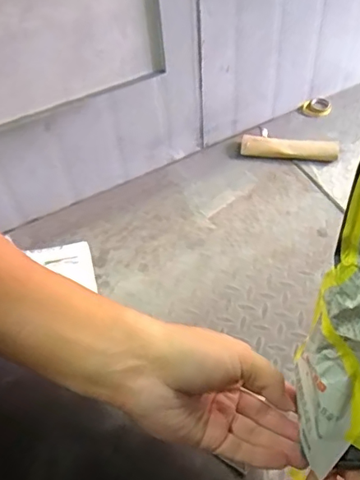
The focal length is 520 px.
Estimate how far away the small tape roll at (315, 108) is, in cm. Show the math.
Edge pixels: (300, 110), (331, 104)
True span ≈ 6.8 cm
Apparent span = √((331 − 300)² + (110 − 104)²) = 32 px
Distance = focal length × true span / apparent span = 520 × 6.8 / 32 = 110.5 cm
